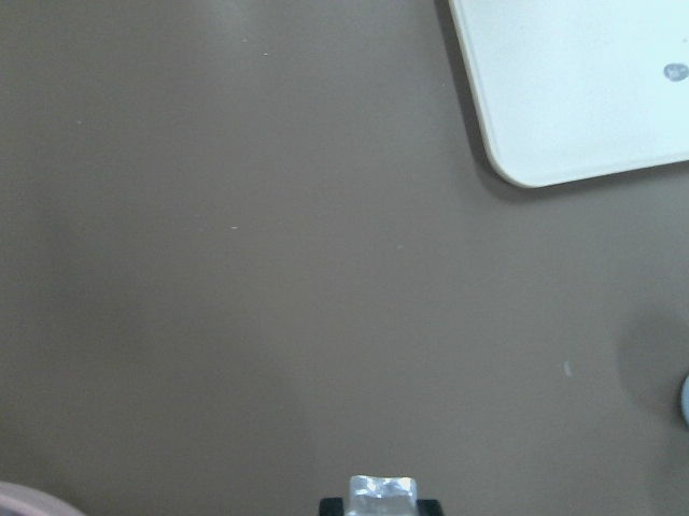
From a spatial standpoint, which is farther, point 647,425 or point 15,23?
point 647,425

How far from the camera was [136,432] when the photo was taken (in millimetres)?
292

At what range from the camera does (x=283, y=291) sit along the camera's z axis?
12.77 inches

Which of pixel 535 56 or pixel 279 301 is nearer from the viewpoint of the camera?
pixel 279 301

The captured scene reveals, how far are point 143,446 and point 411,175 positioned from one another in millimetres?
246

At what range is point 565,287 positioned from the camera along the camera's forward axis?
37.2 cm

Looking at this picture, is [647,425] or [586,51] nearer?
[647,425]

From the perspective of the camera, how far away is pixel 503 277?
1.187 ft

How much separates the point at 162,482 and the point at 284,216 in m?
0.18

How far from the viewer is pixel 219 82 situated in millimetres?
337

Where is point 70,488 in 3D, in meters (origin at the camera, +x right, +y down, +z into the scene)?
(-0.154, 0.128, 0.280)

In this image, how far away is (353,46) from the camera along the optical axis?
36.4cm

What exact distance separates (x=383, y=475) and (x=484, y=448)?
0.07 m

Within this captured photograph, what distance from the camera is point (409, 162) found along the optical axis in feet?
1.18

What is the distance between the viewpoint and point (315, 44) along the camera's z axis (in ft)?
1.17

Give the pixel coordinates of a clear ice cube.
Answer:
(382, 490)

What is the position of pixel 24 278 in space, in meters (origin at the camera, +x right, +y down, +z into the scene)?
(-0.187, 0.011, 0.291)

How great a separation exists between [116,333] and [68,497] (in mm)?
93
